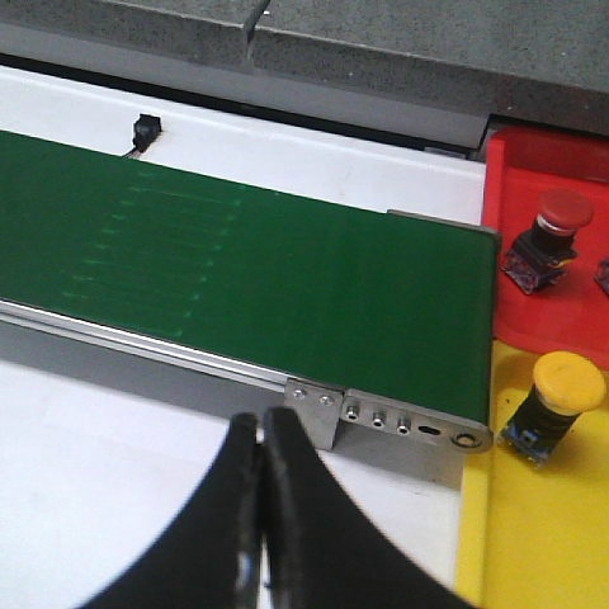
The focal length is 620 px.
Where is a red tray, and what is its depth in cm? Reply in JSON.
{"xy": [570, 316], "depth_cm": 46.4}
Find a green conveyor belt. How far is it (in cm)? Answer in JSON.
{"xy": [307, 288], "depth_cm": 38.9}
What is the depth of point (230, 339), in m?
0.363
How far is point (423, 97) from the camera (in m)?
0.546
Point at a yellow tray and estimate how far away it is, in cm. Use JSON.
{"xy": [570, 533], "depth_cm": 36.2}
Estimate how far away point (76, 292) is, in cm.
38.2
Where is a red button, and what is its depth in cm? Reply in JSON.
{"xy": [566, 209], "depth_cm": 42.9}
